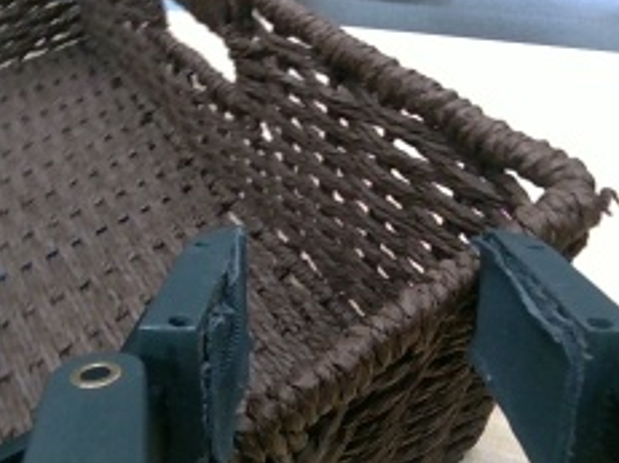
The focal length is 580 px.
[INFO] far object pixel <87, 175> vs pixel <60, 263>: pixel <87, 175>
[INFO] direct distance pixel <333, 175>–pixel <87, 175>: 15.5cm
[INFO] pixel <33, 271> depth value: 25.8cm
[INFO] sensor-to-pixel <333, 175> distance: 21.0cm
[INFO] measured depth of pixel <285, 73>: 21.4cm
